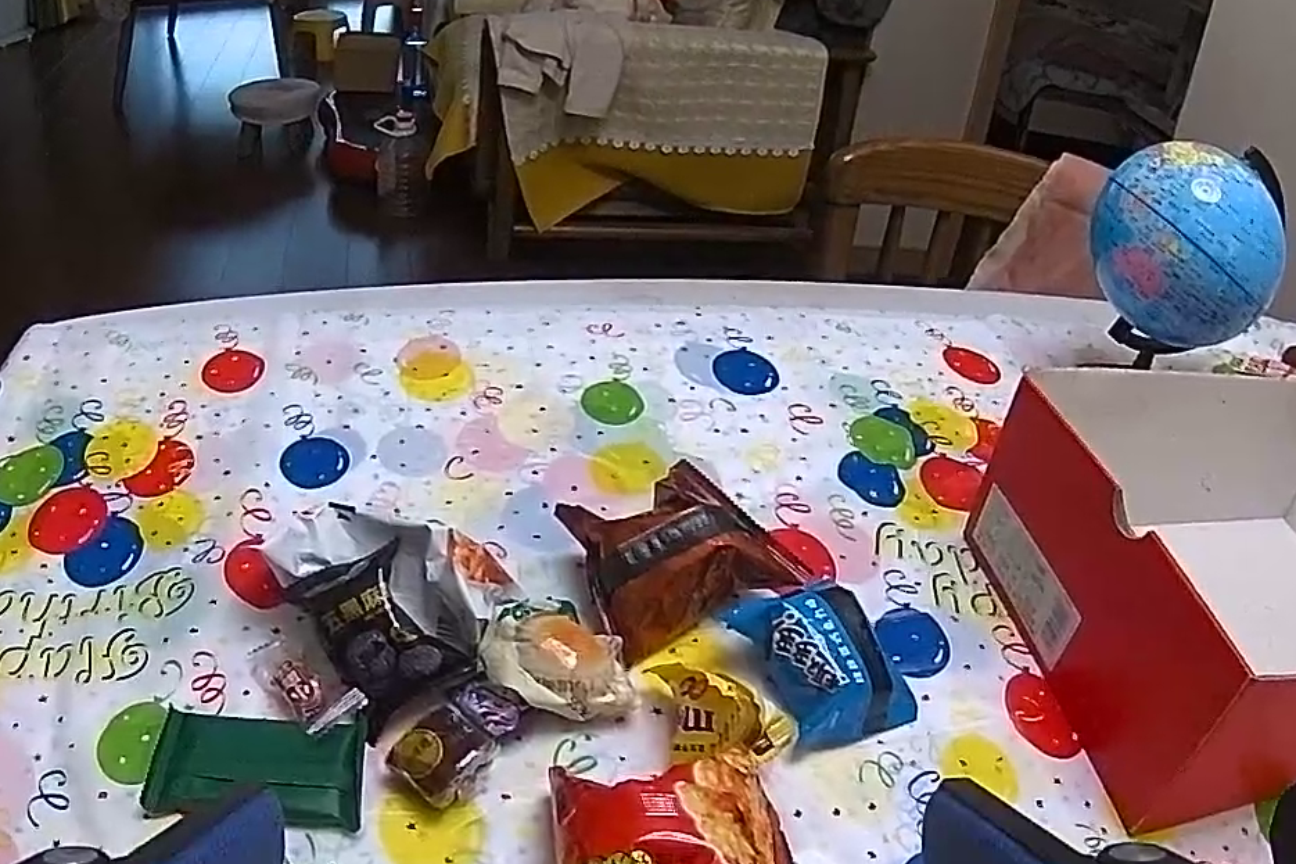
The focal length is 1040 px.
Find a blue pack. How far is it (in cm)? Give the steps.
Location: (835, 680)
Opposite edges: (781, 596), (866, 736)
Size in the image = sqrt((866 - 781)**2 + (736 - 596)**2) = 164 px
Actual size ~ 7.3 cm
Distance = focal length * actual size / size in the image = 1040 * 7.3 / 164 = 46.3 cm
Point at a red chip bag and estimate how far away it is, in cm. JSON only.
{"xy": [681, 861], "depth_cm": 32.3}
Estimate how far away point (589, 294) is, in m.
0.723
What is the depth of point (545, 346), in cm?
66.5
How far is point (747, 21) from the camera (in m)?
2.033
